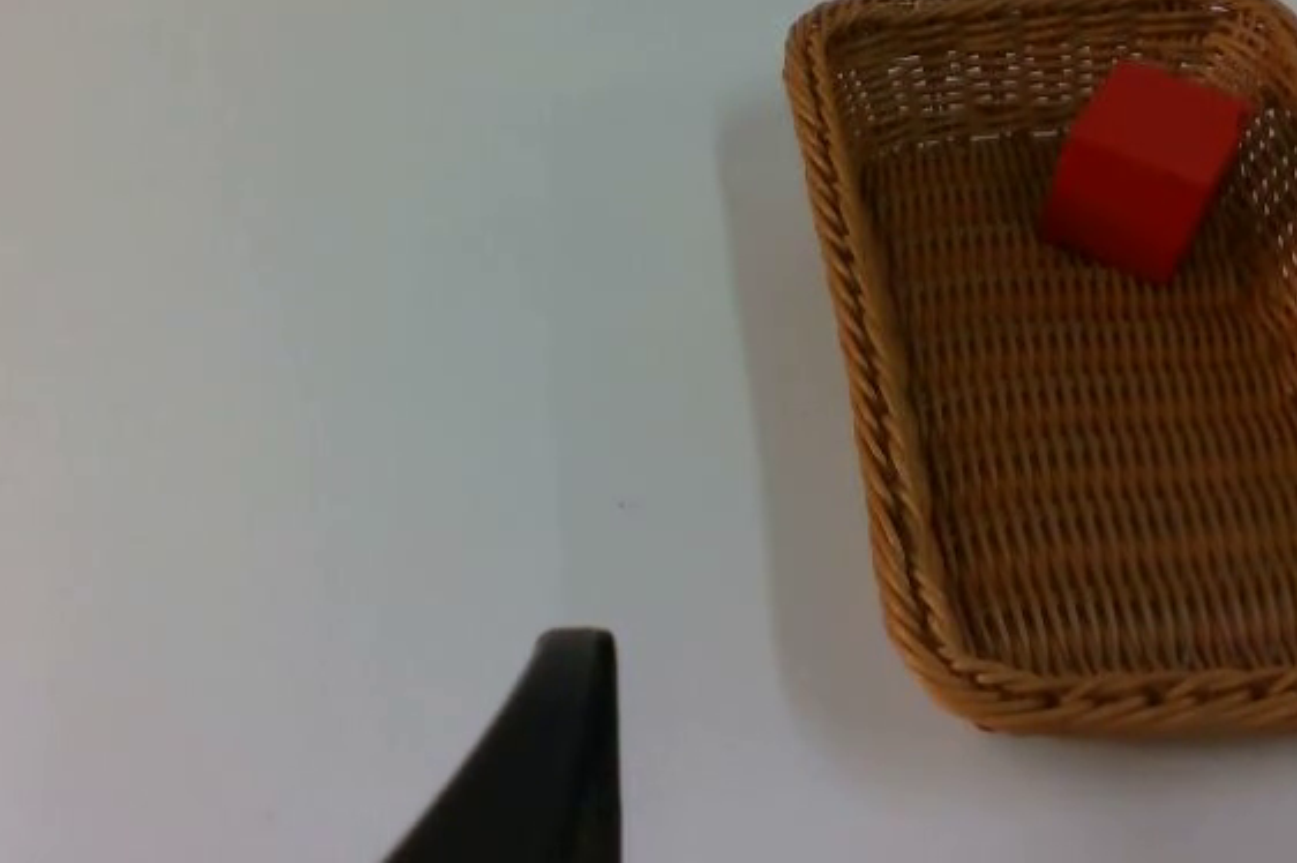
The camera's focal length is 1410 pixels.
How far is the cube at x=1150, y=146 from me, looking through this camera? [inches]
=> Approx. 18.5 in.
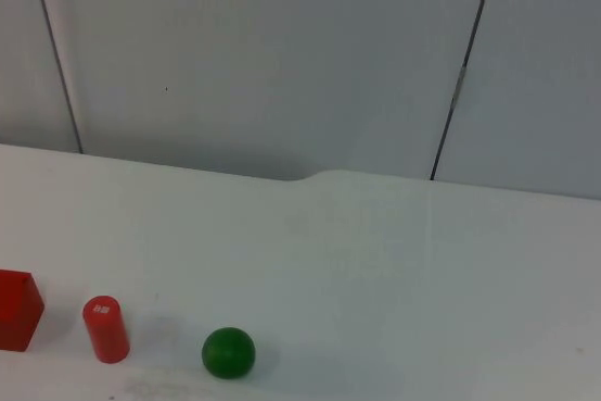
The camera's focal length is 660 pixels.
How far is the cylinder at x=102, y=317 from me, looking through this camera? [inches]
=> Approx. 20.3 in.
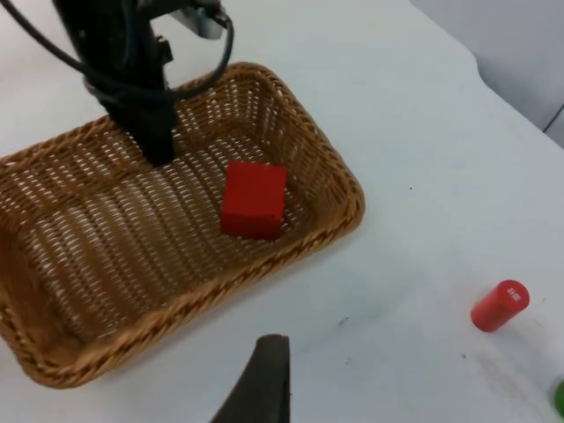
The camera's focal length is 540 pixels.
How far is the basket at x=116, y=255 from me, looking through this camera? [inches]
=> Approx. 20.0 in.
